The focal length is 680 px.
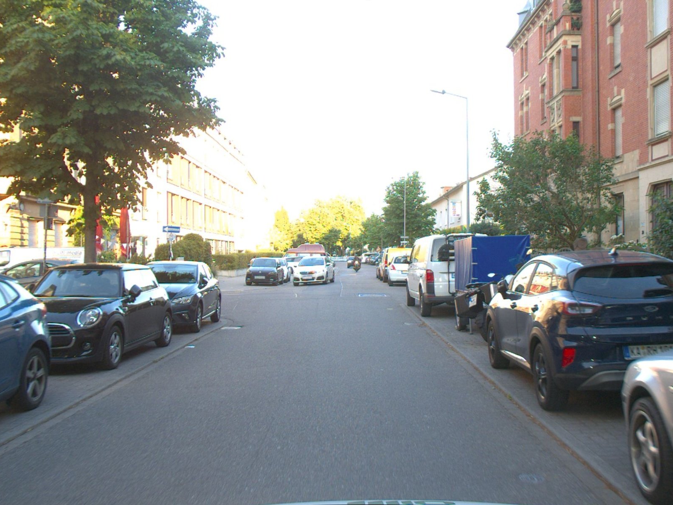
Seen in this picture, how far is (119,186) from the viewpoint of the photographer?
16.0m

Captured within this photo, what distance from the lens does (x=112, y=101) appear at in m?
13.0

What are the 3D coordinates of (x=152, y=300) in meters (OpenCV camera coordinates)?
(-3.08, 0.76, 11.53)

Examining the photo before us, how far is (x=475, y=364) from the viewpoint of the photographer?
975cm

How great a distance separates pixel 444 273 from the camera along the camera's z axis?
1661 centimetres

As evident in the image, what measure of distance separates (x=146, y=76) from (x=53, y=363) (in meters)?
7.05

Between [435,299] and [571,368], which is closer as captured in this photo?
[571,368]

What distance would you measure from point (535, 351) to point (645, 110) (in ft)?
74.8

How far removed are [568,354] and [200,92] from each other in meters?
10.7

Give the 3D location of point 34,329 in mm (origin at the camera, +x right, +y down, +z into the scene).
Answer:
(-3073, 744, 7054)

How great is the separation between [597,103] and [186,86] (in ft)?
74.9

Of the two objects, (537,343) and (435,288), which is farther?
(435,288)

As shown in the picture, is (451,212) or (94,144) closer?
(94,144)

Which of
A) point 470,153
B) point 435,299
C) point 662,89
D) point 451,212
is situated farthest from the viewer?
point 451,212

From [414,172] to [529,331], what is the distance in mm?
62041

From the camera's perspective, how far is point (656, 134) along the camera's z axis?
25312mm

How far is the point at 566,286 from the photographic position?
663cm

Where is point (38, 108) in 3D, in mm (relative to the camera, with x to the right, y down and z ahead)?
(-5666, -2611, 13164)

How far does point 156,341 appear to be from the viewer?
1189cm

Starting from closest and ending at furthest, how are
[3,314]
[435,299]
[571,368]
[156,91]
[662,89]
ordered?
[571,368], [3,314], [156,91], [435,299], [662,89]

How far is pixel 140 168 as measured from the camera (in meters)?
15.4

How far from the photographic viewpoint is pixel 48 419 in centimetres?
690

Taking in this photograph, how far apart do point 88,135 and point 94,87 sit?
7.33 feet
